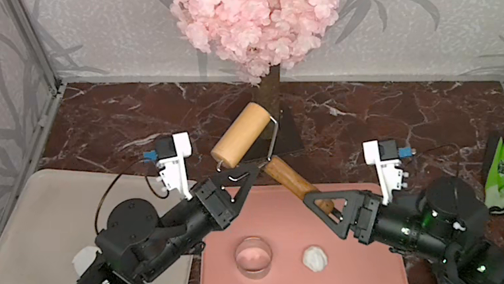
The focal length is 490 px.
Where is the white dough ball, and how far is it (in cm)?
(314, 259), 89.9 cm
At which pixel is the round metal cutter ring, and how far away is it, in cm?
(253, 254), 93.7 cm
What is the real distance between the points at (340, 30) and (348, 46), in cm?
5.9
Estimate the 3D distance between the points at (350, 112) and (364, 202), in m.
0.54
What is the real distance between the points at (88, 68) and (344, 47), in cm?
65.1
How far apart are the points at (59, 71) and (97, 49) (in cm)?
13.1
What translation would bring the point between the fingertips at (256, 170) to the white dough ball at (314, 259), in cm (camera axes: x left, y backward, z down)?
-10.5, -20.8, 18.5
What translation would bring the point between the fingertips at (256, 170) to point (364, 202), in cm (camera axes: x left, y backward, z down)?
-14.5, 4.1, 3.9
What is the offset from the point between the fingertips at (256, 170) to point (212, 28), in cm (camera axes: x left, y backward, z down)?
6.4, -0.9, -20.3
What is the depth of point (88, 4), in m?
1.10
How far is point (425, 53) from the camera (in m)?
1.22
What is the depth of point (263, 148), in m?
1.09
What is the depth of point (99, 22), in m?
1.14
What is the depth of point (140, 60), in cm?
122.7
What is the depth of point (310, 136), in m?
1.12
